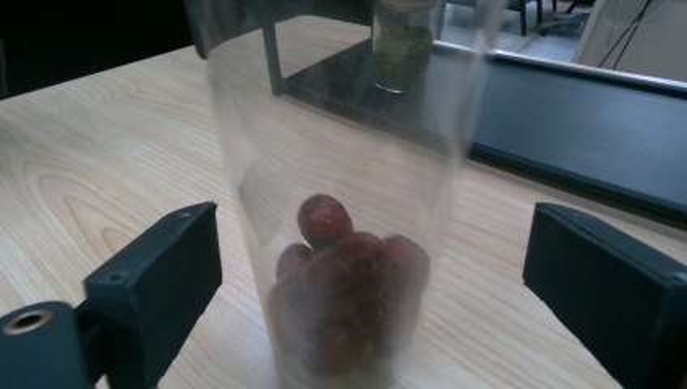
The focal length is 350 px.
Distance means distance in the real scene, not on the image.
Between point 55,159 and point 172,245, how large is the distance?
26.1 centimetres

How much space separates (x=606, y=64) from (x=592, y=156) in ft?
4.45

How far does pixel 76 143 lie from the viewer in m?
0.28

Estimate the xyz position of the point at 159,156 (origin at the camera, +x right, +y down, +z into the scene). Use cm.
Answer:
(-13.7, -2.8, 26.2)

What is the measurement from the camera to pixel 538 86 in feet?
1.08

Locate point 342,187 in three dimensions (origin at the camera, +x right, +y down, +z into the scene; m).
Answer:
(0.000, -0.002, 0.077)

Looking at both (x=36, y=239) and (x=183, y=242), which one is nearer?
(x=183, y=242)

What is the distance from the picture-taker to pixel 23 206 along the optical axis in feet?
0.72

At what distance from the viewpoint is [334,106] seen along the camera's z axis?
2.62 inches

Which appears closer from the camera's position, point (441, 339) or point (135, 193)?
point (441, 339)

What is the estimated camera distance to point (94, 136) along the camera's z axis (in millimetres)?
285

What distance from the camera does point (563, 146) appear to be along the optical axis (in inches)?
9.83

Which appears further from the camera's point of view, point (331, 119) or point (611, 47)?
point (611, 47)

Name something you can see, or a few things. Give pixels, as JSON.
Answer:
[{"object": "wooden lid", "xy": [409, 4]}]

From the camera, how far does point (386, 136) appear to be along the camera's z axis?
2.84 inches

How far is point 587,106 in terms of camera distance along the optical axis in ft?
0.98

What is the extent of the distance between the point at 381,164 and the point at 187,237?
0.150 ft

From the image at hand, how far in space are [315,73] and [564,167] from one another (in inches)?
8.85
